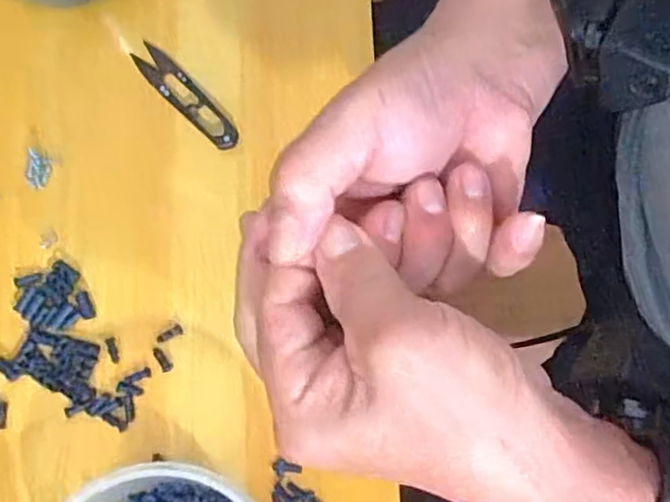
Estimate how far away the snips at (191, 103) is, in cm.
44.4
